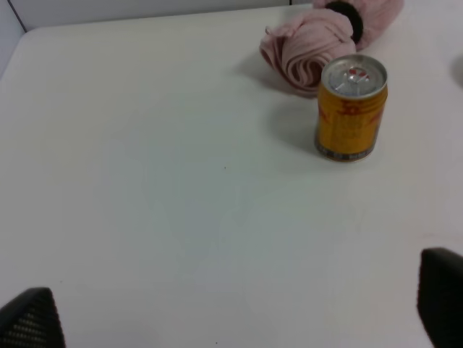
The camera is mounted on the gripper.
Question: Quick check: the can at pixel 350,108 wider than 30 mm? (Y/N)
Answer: Y

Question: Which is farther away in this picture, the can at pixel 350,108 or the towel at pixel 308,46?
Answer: the towel

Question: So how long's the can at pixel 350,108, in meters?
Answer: 0.105 m

